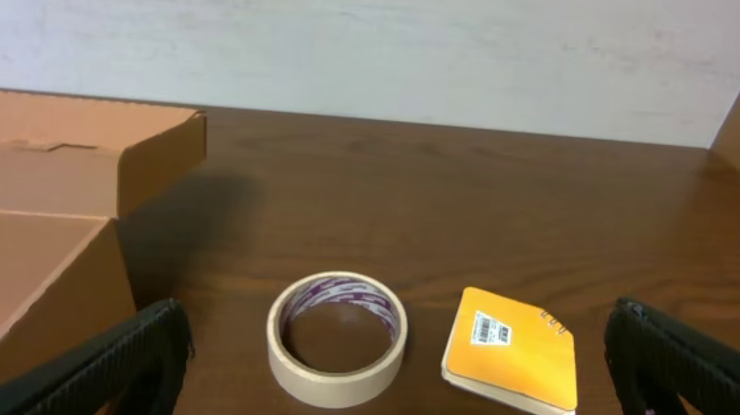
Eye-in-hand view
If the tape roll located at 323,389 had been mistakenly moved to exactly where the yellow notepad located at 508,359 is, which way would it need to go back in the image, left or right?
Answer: Left
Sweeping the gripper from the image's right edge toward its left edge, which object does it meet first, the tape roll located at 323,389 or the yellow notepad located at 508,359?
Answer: The yellow notepad
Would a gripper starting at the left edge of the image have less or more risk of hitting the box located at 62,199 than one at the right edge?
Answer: More
